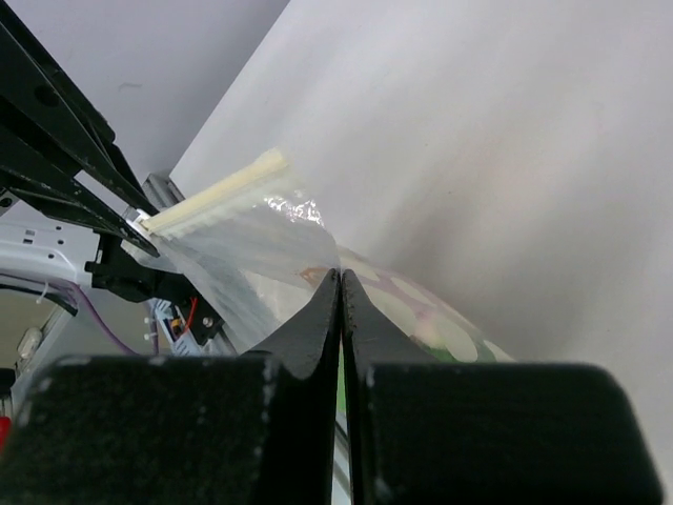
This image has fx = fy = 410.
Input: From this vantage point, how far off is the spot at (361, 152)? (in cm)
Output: Approx. 52.9 centimeters.
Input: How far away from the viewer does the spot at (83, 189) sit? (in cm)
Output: Approx. 20.4 centimeters.
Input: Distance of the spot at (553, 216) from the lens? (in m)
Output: Approx. 0.373 meters.
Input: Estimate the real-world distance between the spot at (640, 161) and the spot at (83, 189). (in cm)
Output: Approx. 41.1 centimeters.
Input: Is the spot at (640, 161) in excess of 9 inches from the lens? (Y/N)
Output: Y.
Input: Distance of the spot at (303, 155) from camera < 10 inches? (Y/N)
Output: N.
